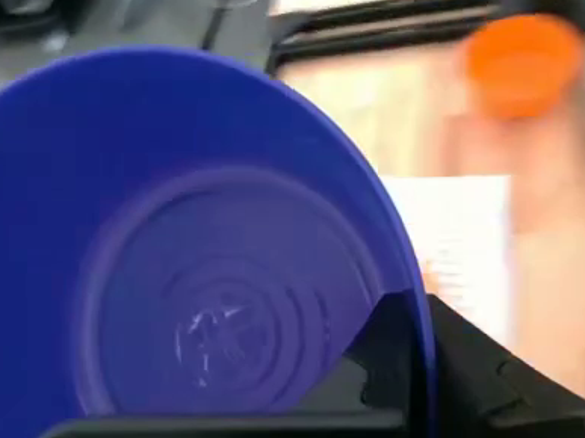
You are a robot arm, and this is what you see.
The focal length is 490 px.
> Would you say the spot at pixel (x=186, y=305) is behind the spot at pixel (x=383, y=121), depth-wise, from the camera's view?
No
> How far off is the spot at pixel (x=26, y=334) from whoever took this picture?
15.3 cm
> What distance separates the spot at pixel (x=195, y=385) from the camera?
14.8 cm
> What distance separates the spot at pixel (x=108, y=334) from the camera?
15.8 cm
